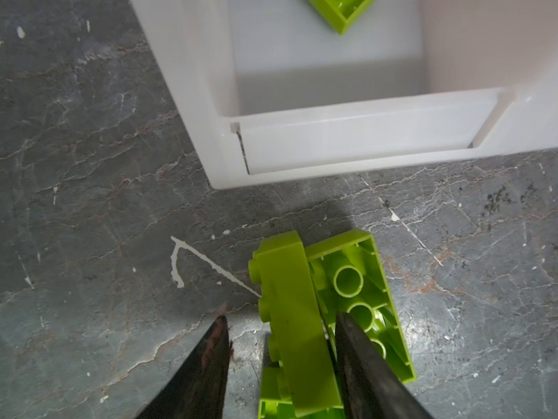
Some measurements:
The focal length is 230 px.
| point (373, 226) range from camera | 12.4 cm |
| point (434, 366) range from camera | 12.9 cm |
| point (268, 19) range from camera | 11.5 cm |
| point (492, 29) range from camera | 8.0 cm |
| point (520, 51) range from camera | 7.2 cm |
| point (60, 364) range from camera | 12.7 cm |
